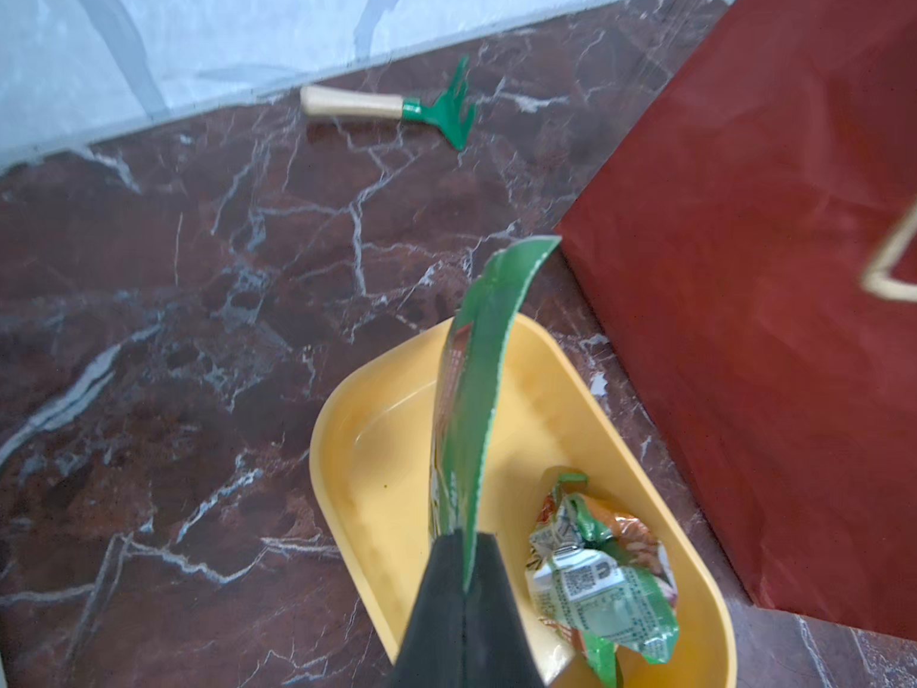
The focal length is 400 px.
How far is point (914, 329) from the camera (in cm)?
16.1
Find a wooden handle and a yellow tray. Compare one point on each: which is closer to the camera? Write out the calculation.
Wooden handle: pixel (325, 102), depth ≈ 35.2 cm
Yellow tray: pixel (556, 432), depth ≈ 29.1 cm
Compare the depths: 29.1 < 35.2
Closer: yellow tray
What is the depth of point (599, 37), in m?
0.506
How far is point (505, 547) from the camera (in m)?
0.265
